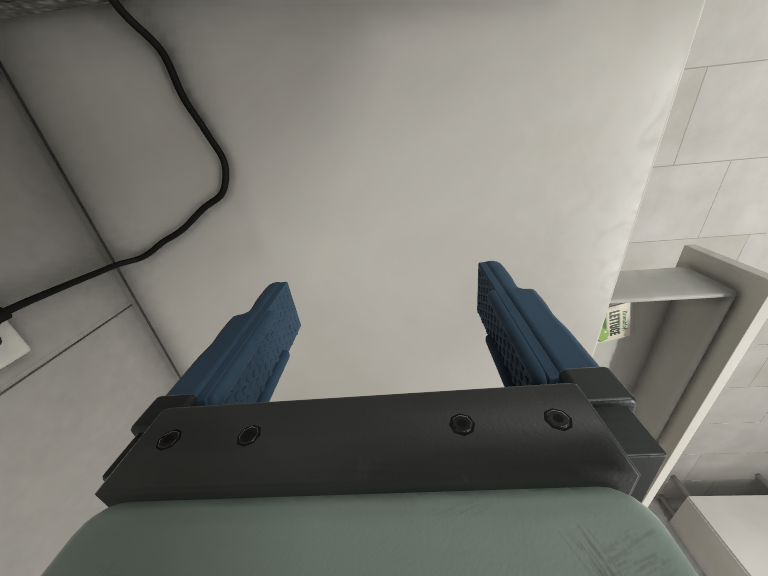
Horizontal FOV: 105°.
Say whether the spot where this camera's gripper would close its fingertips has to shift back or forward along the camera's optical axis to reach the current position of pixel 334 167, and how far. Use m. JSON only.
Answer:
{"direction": "forward", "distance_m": 0.128}

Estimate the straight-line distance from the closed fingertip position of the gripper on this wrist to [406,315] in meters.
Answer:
0.210

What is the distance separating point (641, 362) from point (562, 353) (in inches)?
25.77

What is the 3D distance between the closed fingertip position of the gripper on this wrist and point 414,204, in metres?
0.170

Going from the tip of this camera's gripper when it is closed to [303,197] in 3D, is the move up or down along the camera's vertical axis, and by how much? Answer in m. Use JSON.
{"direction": "up", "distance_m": 0.094}

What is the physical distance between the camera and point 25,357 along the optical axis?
255 millimetres

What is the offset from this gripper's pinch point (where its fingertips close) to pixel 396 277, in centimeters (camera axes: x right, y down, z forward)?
(1.4, -1.6, 18.2)

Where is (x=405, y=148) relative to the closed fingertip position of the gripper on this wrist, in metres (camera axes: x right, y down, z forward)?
(0.020, -0.132, 0.118)

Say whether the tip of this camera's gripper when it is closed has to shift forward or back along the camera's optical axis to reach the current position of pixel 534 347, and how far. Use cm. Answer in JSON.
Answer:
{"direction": "back", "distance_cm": 6.6}

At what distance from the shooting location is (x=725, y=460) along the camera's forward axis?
192.7cm

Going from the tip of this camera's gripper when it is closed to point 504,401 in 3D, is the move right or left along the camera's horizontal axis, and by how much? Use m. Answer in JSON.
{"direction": "right", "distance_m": 0.025}

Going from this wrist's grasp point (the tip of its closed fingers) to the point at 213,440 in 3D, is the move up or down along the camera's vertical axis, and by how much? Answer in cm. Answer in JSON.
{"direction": "down", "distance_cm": 2.7}

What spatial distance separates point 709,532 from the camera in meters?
1.751

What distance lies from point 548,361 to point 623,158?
0.290 metres

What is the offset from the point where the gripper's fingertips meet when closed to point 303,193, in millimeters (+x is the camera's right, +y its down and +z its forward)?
(-80, -98, 141)

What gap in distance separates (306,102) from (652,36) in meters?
0.277

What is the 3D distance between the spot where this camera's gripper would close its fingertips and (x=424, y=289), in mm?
194

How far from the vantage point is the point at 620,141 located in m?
0.263

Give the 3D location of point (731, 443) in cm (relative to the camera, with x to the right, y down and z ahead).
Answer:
(216.1, 96.7, 184.5)

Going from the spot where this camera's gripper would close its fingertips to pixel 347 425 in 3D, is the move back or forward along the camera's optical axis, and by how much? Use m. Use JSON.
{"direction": "back", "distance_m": 0.093}
